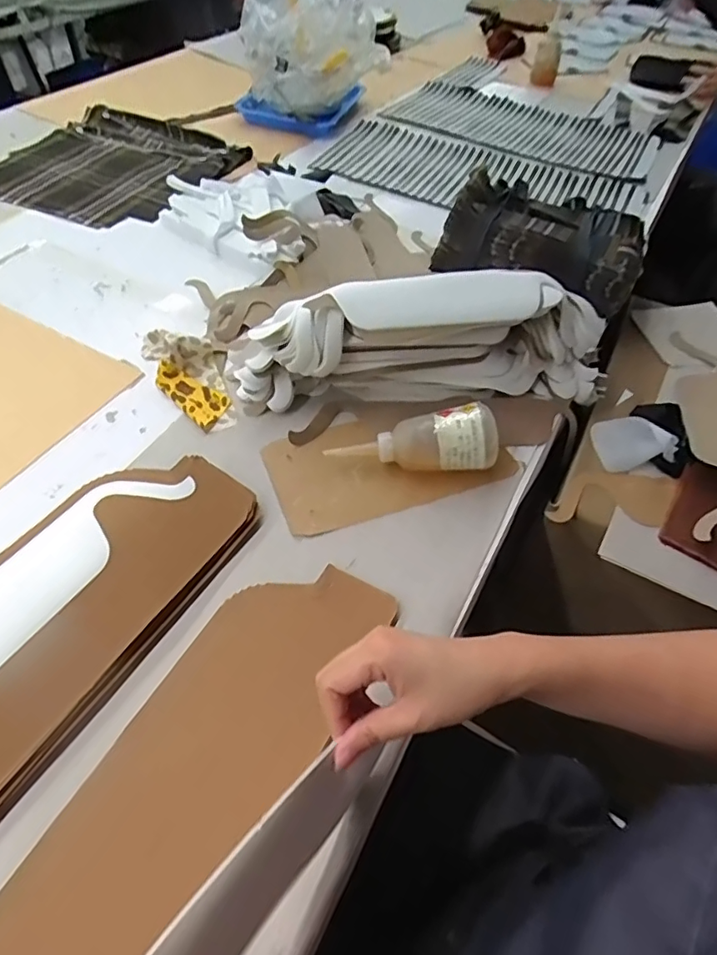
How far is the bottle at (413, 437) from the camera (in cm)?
56.7
